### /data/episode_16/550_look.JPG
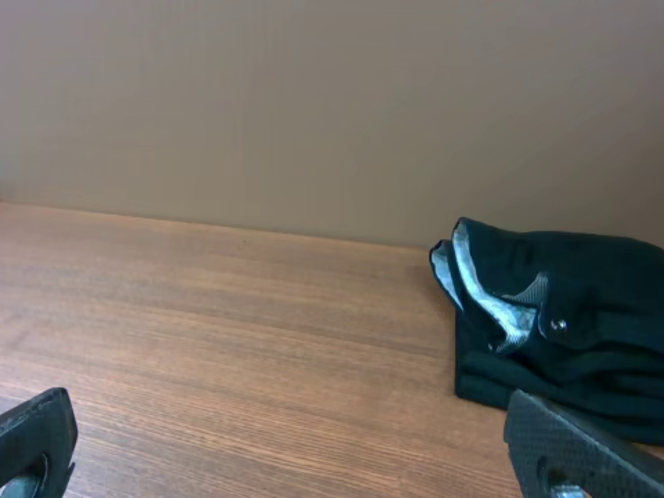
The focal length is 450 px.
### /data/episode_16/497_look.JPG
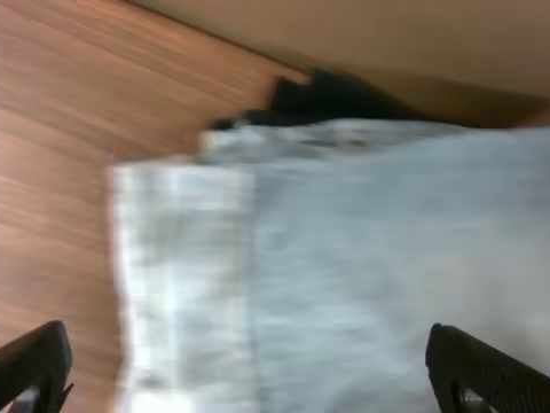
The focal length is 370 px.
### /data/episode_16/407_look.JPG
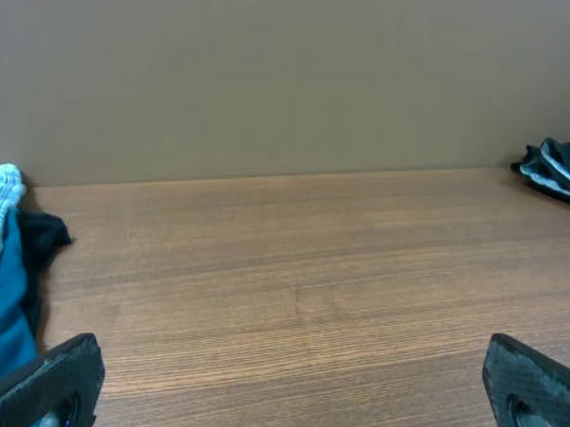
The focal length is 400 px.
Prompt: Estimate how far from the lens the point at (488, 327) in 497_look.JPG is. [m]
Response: 0.225 meters

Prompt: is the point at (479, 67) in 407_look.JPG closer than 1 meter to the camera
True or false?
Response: true

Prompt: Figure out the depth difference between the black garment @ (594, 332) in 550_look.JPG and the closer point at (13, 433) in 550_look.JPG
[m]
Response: 0.313 meters

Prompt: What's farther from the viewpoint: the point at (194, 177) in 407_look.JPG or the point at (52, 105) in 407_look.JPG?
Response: the point at (194, 177) in 407_look.JPG

